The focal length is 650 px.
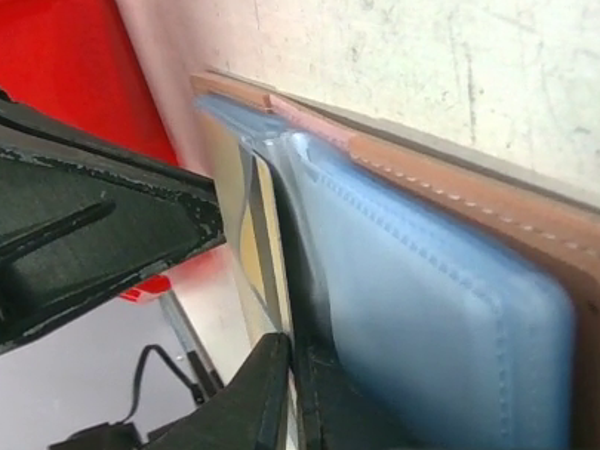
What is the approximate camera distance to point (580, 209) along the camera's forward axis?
62mm

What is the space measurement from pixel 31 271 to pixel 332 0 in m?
0.132

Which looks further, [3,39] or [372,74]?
[3,39]

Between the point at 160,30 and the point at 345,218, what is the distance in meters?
0.154

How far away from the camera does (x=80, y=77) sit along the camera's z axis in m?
0.292

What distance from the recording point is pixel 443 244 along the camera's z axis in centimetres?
7.6

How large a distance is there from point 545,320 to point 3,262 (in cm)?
16.3

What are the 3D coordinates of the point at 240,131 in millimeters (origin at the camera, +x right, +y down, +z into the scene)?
(-13, -20, 141)

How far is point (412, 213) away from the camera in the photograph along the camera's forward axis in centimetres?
8.3

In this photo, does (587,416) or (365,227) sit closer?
(587,416)

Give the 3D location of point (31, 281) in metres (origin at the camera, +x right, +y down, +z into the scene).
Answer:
(-0.079, 0.017, 0.190)

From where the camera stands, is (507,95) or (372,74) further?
(372,74)

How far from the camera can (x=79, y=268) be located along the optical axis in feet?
0.619

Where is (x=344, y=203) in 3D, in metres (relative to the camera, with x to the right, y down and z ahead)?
(0.007, -0.003, 0.099)

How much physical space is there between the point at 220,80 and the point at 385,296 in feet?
0.304

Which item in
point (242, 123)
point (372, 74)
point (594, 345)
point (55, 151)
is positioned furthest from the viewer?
point (55, 151)

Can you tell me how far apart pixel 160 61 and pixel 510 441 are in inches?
8.33

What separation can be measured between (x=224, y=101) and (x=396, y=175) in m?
0.083

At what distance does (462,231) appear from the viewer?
0.248 feet

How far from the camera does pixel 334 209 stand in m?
0.104

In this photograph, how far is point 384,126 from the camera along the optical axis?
0.313ft

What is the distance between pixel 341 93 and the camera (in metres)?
0.105

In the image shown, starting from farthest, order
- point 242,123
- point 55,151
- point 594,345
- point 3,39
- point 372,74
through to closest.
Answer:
point 3,39 > point 55,151 > point 242,123 > point 372,74 > point 594,345
